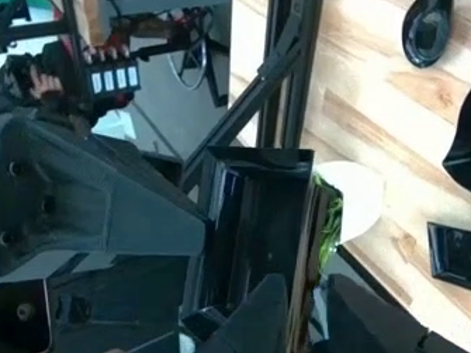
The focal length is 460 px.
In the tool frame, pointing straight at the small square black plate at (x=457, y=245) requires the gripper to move down.
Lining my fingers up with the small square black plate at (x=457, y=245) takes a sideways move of 16.4cm right.
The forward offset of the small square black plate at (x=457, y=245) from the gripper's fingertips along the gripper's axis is 29.9cm.
